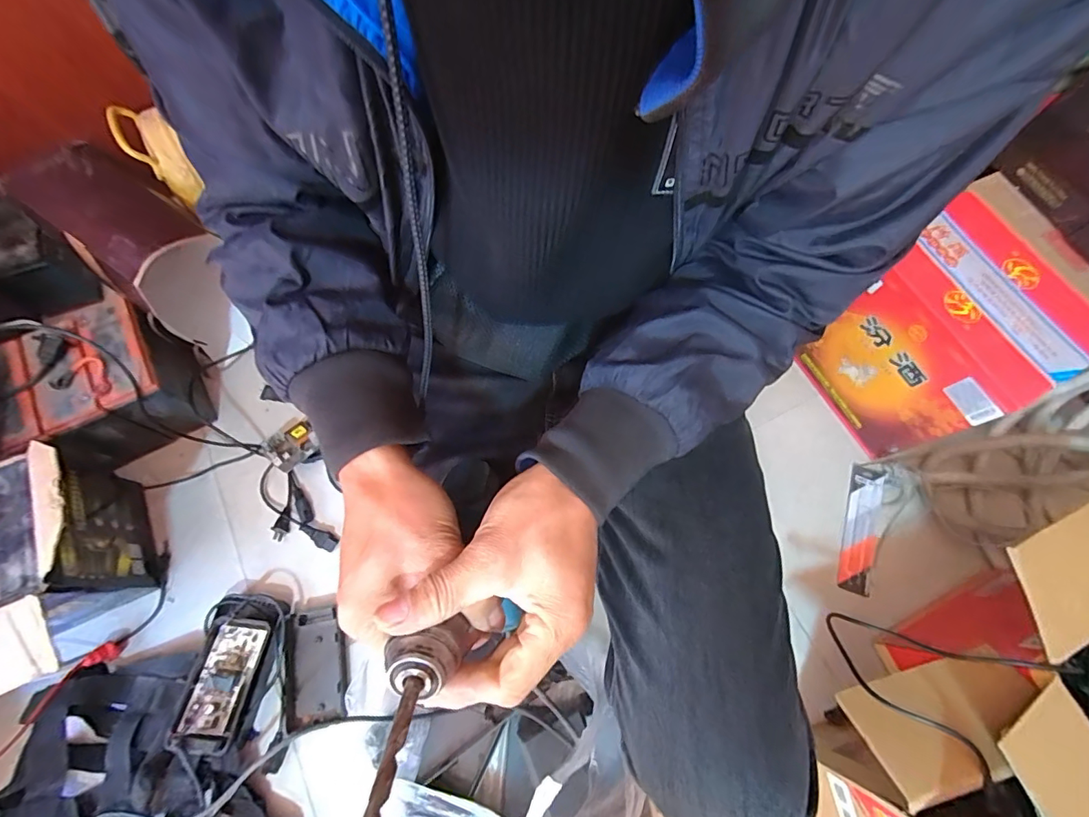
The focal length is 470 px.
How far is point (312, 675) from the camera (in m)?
0.709
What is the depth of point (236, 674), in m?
0.660
